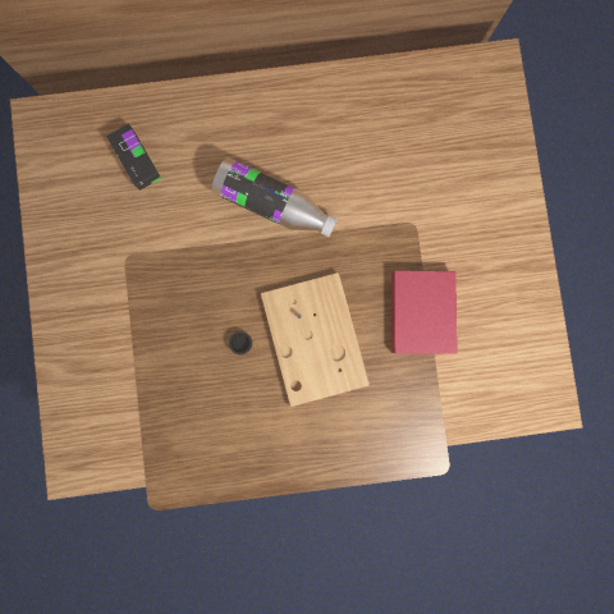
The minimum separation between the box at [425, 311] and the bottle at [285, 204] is 0.110 m.
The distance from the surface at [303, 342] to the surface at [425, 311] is 0.186 m.
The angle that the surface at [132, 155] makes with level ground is 0°.
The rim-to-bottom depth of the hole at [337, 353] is 0.006 m.
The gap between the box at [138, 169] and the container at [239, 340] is 0.267 m.
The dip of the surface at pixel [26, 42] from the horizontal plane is 90°.
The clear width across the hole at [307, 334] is 0.015 m.
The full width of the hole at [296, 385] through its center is 0.016 m.
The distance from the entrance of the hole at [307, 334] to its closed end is 0.004 m.
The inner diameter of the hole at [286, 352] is 0.018 m.
